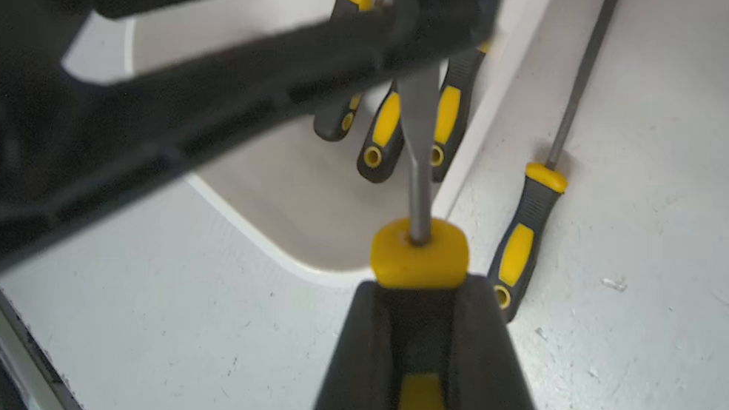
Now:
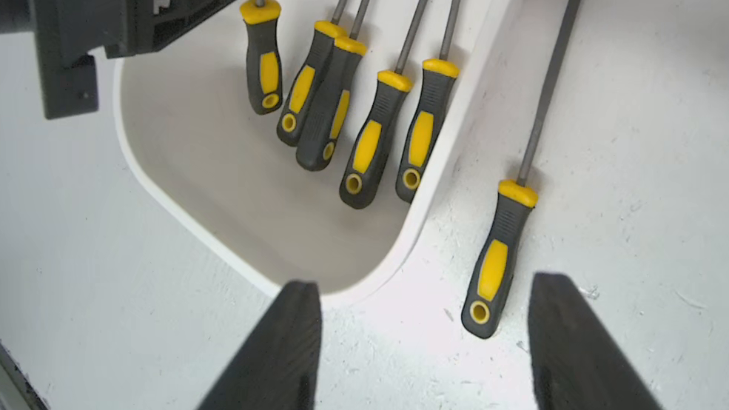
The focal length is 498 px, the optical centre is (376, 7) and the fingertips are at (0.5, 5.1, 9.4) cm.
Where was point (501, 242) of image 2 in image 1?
[526, 226]
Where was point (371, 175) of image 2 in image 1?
[391, 149]
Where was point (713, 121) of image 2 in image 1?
out of view
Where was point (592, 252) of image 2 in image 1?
[621, 243]
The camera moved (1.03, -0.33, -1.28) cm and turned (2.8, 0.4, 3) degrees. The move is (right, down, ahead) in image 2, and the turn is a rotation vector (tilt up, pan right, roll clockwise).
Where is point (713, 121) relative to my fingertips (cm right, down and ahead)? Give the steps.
Match in image 1: out of view, so can't triangulate
Estimated depth ~ 19.0 cm
Right of the camera ~ 12.8 cm
Down from the camera ~ 4.0 cm
From the fingertips = (right, down, depth) - fingertips = (12.8, 4.0, 19.0) - (0.5, 5.1, 9.4) = (12.3, -1.1, 9.6) cm
Would the fingertips close on that exact spot? no
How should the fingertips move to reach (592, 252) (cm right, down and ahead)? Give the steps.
Match in image 1: (621, 243)
Lens distortion: small
Without the rotation = (621, 243) rotated by (-2.8, -0.4, -3) degrees = (635, 259)
Shift in x = 635 - 592 = 43 px
Pixels from centre = 635 - 376 = 259 px
Depth = (focal length * move right - pixels from centre * move ahead) / shift = (498 * 1.03 - 259 * (-1.28)) / 43 = (512.94 - (-331.52)) / 43 = 844.46 / 43 = 19.6 cm
Right of the camera ~ 8.5 cm
Down from the camera ~ 9.0 cm
From the fingertips = (right, down, depth) - fingertips = (8.5, 9.0, 19.6) - (0.5, 5.1, 9.4) = (8.0, 3.9, 10.2) cm
Would the fingertips close on that exact spot? no
